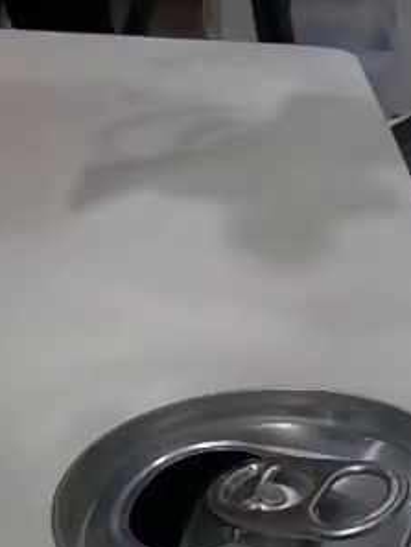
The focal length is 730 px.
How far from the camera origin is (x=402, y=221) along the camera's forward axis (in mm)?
405

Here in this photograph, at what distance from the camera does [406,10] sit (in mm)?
2299

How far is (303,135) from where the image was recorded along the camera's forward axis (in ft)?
1.732

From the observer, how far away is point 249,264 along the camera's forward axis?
360 millimetres

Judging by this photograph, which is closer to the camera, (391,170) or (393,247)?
(393,247)

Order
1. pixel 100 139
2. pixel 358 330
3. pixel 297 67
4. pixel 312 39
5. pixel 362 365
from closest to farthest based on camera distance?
1. pixel 362 365
2. pixel 358 330
3. pixel 100 139
4. pixel 297 67
5. pixel 312 39

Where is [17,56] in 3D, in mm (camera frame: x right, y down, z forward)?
(-161, -185, 686)

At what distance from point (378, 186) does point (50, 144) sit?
214 millimetres

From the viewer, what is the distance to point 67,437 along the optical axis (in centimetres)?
25.0

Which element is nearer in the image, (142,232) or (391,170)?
(142,232)

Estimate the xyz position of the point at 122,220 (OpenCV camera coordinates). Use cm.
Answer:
(-4.3, -2.7, 40.2)

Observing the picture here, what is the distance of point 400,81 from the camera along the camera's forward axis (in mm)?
2392

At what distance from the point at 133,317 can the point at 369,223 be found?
0.510 ft

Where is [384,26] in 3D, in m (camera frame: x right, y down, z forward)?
(0.558, -0.758, 2.328)

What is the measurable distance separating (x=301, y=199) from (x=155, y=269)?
117 mm

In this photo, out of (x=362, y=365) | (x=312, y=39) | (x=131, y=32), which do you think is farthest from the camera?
(x=312, y=39)

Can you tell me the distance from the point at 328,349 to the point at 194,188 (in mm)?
174

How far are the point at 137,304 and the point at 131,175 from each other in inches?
5.88

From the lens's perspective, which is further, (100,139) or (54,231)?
(100,139)

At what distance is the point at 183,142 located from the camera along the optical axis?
0.507 metres

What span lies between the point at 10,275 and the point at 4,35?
473 mm

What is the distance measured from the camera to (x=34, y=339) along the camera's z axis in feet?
0.993

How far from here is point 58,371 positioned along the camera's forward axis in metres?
0.283
